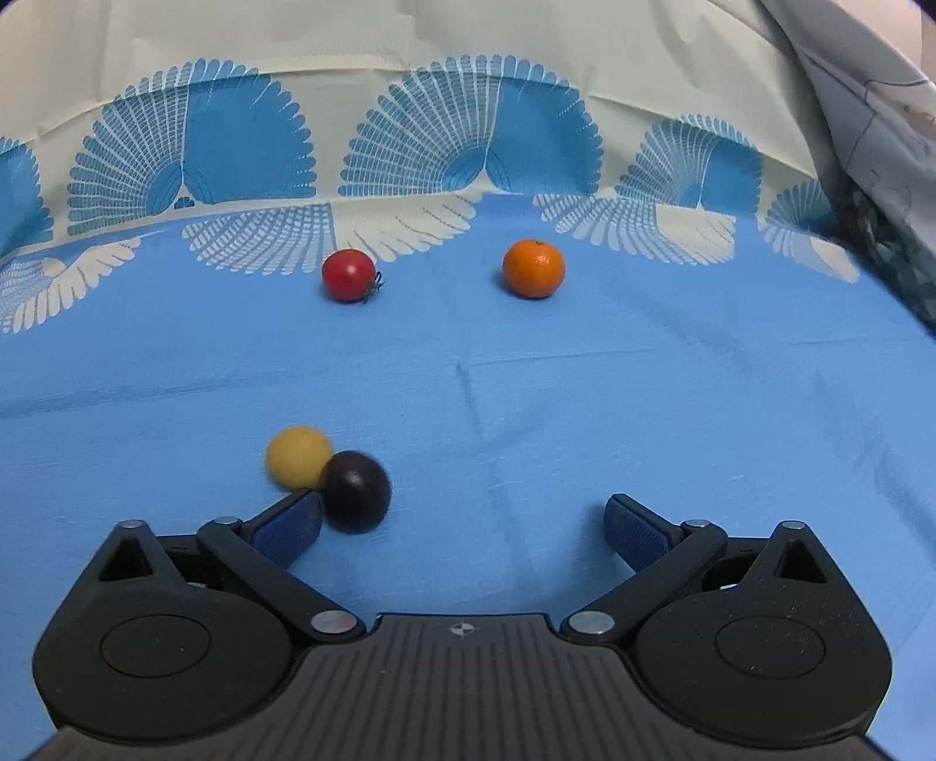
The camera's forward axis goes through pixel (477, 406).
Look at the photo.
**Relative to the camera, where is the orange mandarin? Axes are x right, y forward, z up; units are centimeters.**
(4.2, 25.1, 7.4)

